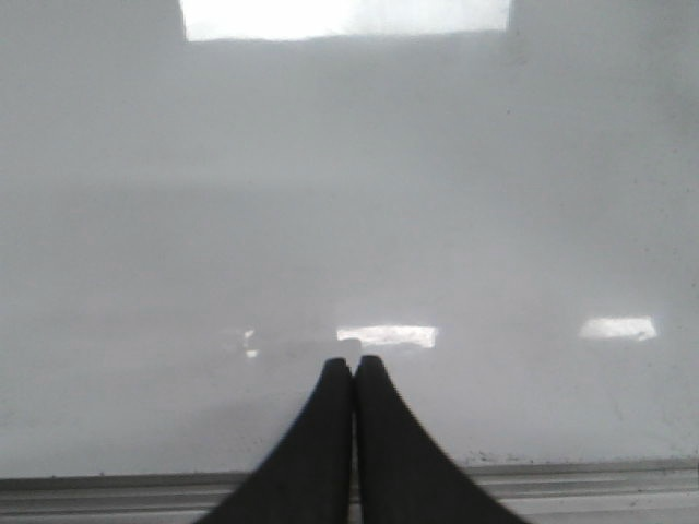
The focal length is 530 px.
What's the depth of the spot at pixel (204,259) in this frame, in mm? 148 millimeters
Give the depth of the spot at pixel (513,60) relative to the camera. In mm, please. 158 millimeters
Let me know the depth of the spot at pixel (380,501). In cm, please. 6.5 centimeters
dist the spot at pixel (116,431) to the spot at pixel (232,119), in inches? 3.5 inches
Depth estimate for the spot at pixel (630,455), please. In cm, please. 15.4 centimeters
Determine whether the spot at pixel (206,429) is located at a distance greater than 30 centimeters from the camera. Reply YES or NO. NO
